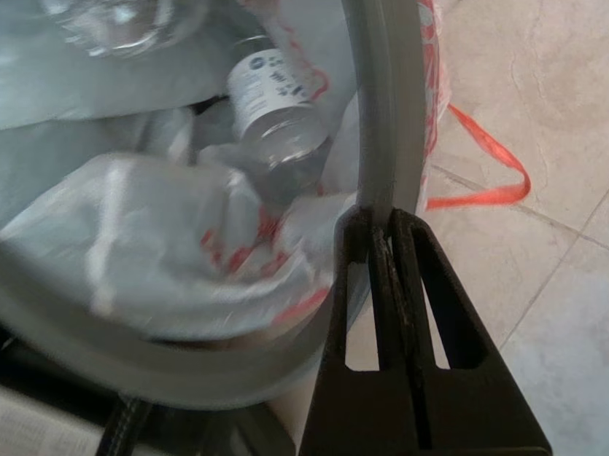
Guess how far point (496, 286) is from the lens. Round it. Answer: That's 52 cm.
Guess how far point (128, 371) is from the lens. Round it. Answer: That's 21 cm.
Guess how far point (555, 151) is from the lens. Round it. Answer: That's 46 cm.
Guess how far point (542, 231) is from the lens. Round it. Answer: That's 49 cm.
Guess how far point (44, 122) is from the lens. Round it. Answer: That's 24 cm.
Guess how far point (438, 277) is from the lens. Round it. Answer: That's 11 cm.
